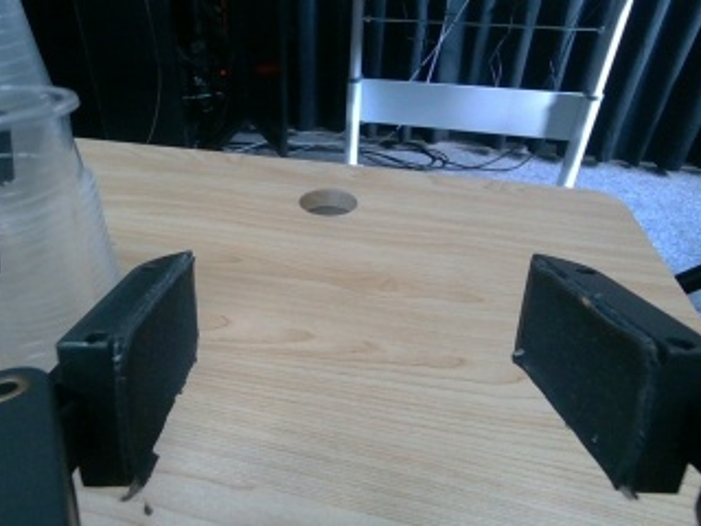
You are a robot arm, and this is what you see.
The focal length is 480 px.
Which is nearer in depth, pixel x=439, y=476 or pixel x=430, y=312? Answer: pixel x=439, y=476
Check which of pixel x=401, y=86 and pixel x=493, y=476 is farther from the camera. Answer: pixel x=401, y=86
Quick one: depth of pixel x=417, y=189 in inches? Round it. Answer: 17
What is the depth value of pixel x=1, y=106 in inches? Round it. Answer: 7
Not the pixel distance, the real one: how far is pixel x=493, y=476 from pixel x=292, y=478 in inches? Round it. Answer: 3
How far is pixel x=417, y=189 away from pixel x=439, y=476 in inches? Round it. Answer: 11
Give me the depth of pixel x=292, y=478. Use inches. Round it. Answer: 8
